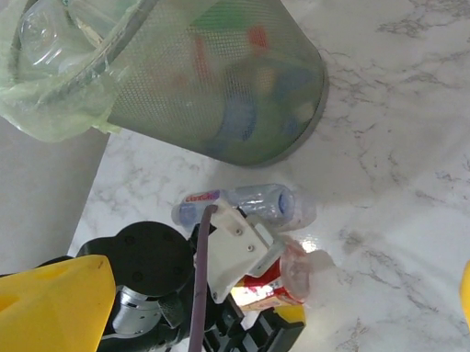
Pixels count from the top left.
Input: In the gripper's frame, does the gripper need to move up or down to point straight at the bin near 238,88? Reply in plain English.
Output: In the tool frame, pointing straight at the bin near 238,88 requires the gripper to move down.
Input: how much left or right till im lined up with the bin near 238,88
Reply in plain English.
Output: The left/right displacement of the bin near 238,88 relative to the tool tip is 49 mm left.
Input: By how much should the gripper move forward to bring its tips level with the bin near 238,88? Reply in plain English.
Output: The remaining forward travel before the fingers are even with the bin near 238,88 is 273 mm.
